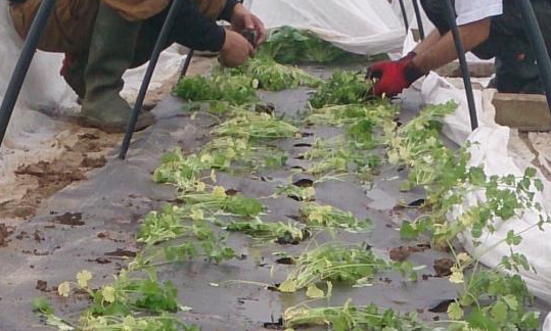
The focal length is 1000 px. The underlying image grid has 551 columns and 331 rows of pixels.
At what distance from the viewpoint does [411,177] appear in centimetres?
373

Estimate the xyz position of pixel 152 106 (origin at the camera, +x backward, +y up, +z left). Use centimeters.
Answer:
(-566, 33, 69)

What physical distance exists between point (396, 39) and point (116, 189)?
492cm

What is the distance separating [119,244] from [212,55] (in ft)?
18.0

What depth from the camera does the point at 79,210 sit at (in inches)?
132

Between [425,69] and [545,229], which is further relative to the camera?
[425,69]

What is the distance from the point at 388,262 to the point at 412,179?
38.6 inches

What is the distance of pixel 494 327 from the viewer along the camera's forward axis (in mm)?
2222

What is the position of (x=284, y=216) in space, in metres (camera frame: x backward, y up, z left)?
(-3.41, -0.17, -0.03)

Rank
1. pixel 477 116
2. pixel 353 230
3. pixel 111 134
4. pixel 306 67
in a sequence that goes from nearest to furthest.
pixel 353 230 → pixel 477 116 → pixel 111 134 → pixel 306 67

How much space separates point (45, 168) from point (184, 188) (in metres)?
0.82

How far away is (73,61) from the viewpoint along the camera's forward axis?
17.1ft

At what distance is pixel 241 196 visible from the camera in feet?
11.2

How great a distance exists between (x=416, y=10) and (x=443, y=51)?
220 cm

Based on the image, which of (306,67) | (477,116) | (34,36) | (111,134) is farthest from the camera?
(306,67)

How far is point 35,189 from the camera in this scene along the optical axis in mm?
3841

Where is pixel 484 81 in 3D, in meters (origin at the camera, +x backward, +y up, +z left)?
(-6.63, 0.56, -1.38)

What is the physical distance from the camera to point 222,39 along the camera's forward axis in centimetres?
512

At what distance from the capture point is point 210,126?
4991 mm

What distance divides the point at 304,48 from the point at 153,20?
10.6 feet

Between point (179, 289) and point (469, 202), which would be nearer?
point (179, 289)

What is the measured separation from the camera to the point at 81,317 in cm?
236

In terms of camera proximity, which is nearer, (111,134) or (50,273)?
(50,273)
